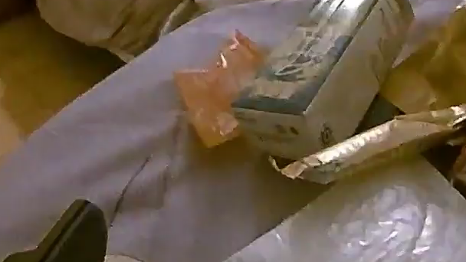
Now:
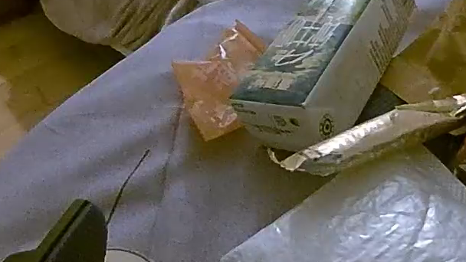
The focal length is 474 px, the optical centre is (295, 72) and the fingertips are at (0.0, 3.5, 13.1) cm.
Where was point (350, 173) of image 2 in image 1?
[349, 181]
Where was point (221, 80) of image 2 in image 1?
[222, 88]
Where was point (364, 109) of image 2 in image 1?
[363, 119]
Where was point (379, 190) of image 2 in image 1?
[378, 198]
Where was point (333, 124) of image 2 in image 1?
[332, 133]
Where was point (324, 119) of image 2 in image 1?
[324, 128]
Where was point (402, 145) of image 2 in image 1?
[401, 155]
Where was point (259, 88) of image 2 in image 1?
[260, 97]
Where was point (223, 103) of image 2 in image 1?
[224, 111]
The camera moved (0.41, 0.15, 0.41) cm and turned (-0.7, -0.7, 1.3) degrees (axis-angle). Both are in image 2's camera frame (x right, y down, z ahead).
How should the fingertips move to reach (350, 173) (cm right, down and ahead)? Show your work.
In image 1: (349, 181)
Lens distortion: small
Without the rotation = (349, 181) rotated by (0.7, 0.7, -1.3) degrees = (357, 174)
Parallax in x = 357 - 350 = 7 px, too small to triangulate
Depth by eye ≈ 20.0 cm
Right of the camera ≈ 2.4 cm
Down from the camera ≈ 4.4 cm
Offset = (right, down, depth) - fingertips = (2.4, 4.4, 20.0) - (0.0, 3.5, 13.1) = (2.4, 0.9, 6.9) cm
Between the fingers? no
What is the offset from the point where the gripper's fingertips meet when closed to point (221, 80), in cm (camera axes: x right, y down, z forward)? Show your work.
In image 1: (222, 88)
Lens distortion: small
Without the rotation = (222, 88) rotated by (0.7, 0.7, -1.3) degrees = (228, 84)
Parallax in x = 228 - 221 = 7 px, too small to triangulate
Depth by eye ≈ 26.3 cm
Right of the camera = (x - centre x) · depth / focal length = (221 - 295) · 26.3 / 474 = -4.1 cm
Down from the camera = (y - centre y) · depth / focal length = (80 - 72) · 26.3 / 474 = 0.4 cm
Offset = (right, down, depth) - fingertips = (-4.1, 0.4, 26.3) - (0.0, 3.5, 13.1) = (-4.1, -3.1, 13.2) cm
Between the fingers? no
